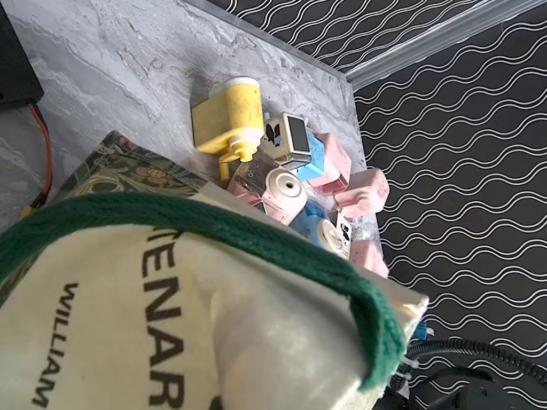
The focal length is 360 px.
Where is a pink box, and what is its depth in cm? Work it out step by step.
Position in the image: (363, 198)
Opposite edges: (356, 173), (368, 213)
Size in pixels = sqrt((368 - 356)^2 + (213 - 173)^2) = 42 px
Physical size ≈ 7.1 cm
Depth = focal length * physical size / size in pixels = 360 * 7.1 / 42 = 60.9 cm
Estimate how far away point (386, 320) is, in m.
0.087
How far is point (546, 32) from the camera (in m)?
0.639
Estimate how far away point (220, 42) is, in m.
0.518
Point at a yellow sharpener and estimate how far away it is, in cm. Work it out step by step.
Position in the image: (227, 123)
Opposite edges: (201, 151), (261, 100)
Size in pixels = sqrt((261 - 201)^2 + (151 - 100)^2) = 79 px
Physical size ≈ 9.0 cm
Depth = focal length * physical size / size in pixels = 360 * 9.0 / 79 = 41.0 cm
